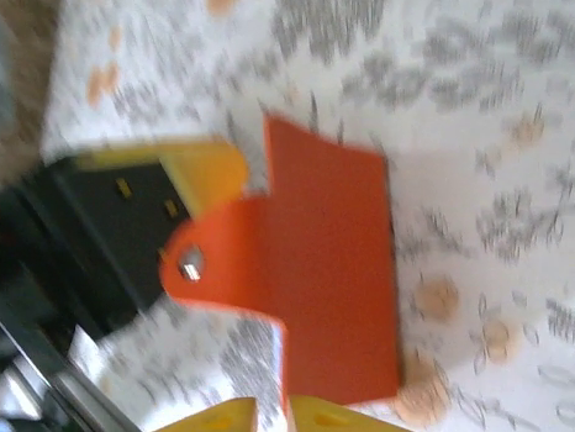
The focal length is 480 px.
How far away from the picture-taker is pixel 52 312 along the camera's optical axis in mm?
153

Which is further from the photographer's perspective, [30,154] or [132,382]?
[30,154]

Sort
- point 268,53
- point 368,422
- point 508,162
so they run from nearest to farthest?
point 368,422 → point 508,162 → point 268,53

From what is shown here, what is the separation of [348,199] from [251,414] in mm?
121

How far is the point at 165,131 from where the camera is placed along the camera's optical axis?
363mm

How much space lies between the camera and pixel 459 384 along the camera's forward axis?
0.18 m

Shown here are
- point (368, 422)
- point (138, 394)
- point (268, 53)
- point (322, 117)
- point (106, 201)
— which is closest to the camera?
point (368, 422)

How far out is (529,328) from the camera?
0.543 ft

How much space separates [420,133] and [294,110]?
0.265 feet

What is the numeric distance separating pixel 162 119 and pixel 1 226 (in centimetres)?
22.4

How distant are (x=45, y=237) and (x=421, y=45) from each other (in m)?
0.17

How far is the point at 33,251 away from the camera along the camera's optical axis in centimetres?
16.2

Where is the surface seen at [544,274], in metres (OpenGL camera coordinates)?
(0.087, -0.020, -0.165)

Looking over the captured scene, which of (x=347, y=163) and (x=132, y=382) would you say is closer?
(x=347, y=163)

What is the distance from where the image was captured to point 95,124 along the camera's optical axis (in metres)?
0.47

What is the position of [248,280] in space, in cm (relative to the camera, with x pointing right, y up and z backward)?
(-1.2, -2.0, -15.0)

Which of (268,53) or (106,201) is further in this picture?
(268,53)

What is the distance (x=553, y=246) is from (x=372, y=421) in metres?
0.12

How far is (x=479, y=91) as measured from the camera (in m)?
0.19

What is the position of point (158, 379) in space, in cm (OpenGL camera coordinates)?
(-9.2, -11.6, -33.4)

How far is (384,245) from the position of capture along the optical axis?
0.662ft

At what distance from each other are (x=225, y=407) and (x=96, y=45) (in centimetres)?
48.9

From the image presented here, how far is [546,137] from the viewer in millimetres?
170
